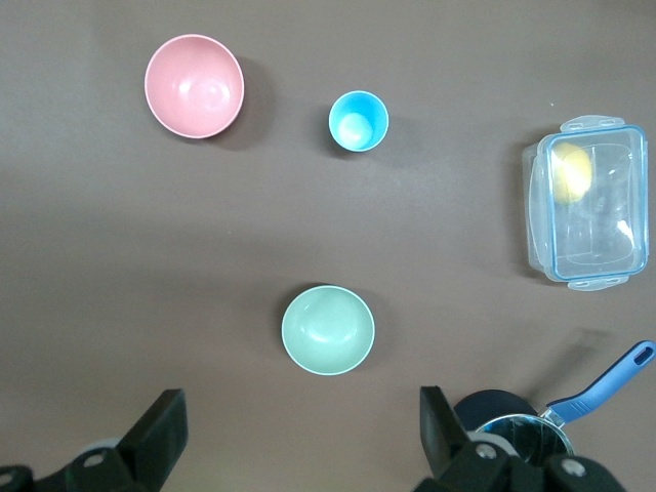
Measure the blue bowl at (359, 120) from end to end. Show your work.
Real size ≈ 8.3 cm
Edges: (358, 90), (358, 151)
Size in pixels = 151 - 90 = 61 px
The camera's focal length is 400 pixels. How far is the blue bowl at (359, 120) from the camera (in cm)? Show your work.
Depth = focal length · real size / size in pixels = 400 · 8.3 / 61 = 54.4 cm
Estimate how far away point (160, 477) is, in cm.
12.7
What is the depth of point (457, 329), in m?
0.619
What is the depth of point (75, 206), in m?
0.604
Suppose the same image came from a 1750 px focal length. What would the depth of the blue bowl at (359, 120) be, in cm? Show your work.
Depth = focal length · real size / size in pixels = 1750 · 8.3 / 61 = 238.1 cm
